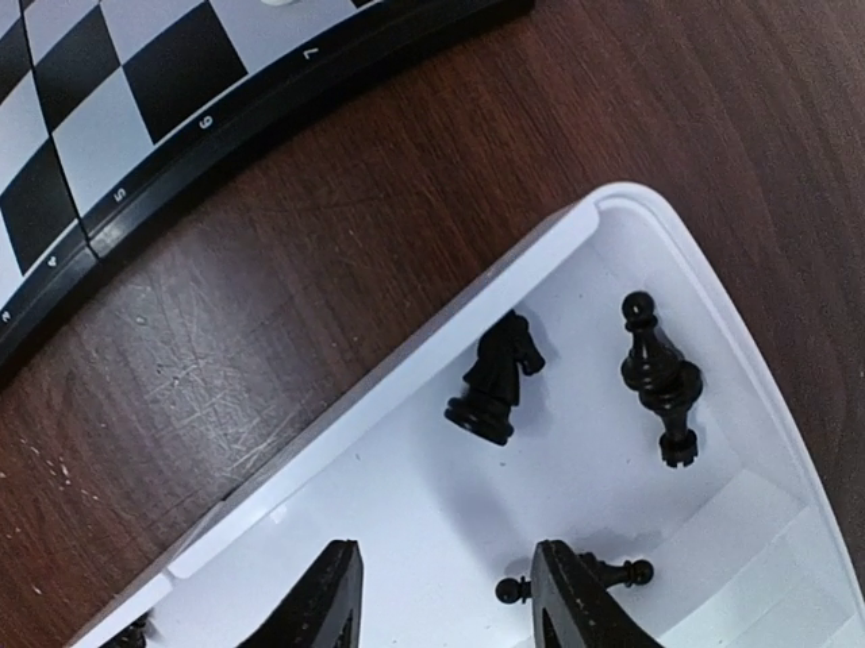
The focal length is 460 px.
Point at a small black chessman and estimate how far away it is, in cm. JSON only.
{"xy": [508, 351], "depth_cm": 10.9}
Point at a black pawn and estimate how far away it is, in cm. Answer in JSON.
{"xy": [668, 381], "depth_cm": 10.4}
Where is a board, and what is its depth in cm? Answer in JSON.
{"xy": [127, 95], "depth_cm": 9.7}
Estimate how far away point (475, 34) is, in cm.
10.9
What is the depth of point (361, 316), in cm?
12.0
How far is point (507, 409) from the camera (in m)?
0.107
